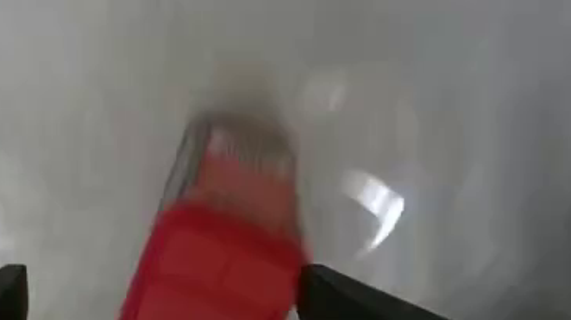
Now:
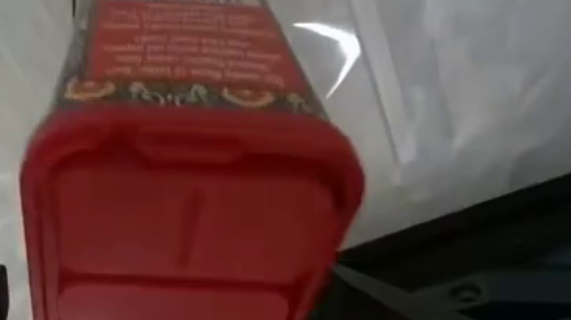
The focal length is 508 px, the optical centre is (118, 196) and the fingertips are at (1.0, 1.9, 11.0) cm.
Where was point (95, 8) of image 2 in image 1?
[205, 150]
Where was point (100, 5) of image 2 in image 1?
[207, 149]
